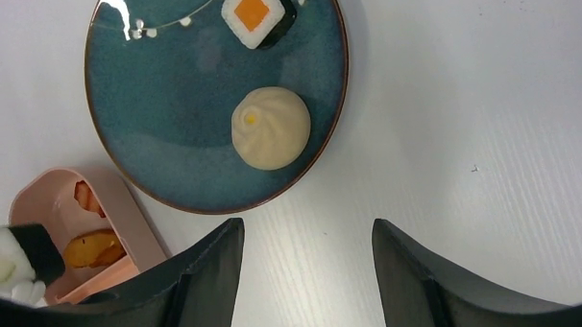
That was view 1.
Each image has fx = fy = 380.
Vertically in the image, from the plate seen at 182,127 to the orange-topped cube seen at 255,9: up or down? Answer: Up.
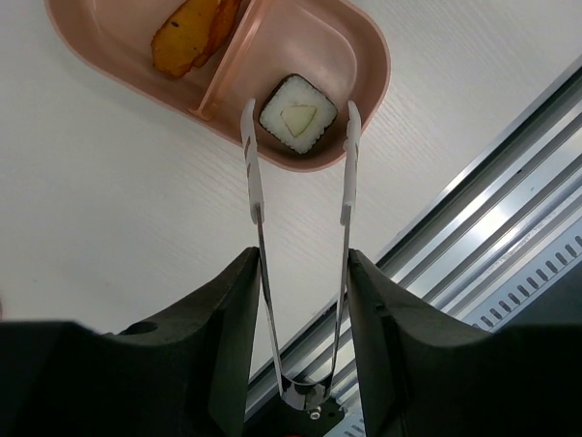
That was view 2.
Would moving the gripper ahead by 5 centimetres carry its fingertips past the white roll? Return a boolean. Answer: False
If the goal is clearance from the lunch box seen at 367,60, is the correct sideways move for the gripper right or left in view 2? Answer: Left.
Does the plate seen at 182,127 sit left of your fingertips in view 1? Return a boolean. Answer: True
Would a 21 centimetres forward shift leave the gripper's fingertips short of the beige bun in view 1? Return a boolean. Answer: False
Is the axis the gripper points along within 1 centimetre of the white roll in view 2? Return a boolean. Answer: False
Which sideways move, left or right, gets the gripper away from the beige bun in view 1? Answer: Right.
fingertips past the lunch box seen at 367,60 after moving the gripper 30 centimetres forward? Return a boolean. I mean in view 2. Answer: True
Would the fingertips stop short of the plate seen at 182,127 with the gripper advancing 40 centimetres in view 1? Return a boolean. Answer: False
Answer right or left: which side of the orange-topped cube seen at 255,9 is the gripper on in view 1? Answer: Right.
